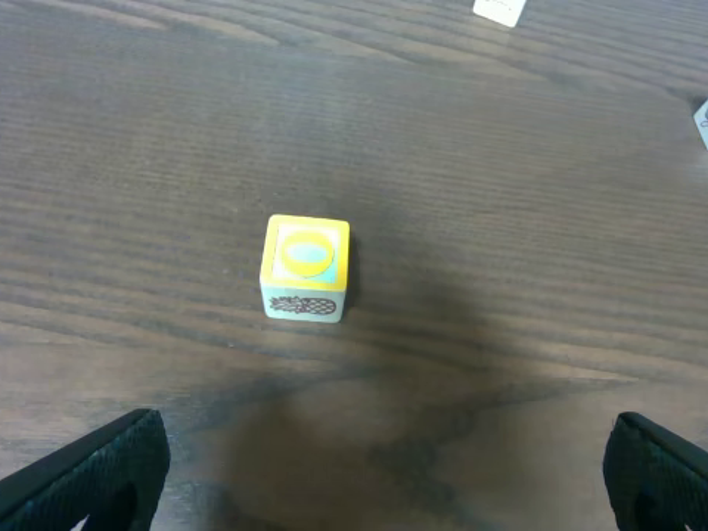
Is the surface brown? Yes, it's brown.
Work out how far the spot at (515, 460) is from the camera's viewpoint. Roughly 17.4 cm from the viewpoint.
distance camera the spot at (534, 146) About 25.3 cm from the camera.
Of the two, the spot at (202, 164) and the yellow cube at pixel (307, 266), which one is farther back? The spot at (202, 164) is more distant.
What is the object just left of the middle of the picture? A small cube with a yellow top
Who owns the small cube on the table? I can't tell from the photo who owns it.
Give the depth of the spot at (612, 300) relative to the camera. That's 21.1 cm.
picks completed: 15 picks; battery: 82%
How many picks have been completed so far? 15 picks have been completed.
